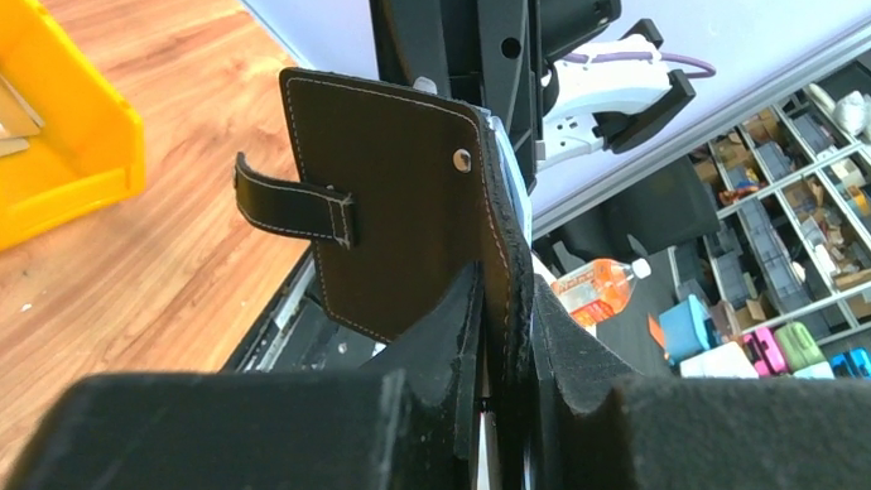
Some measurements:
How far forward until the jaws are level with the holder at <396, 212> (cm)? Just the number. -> 2.3
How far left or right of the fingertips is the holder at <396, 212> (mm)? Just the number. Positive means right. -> -35
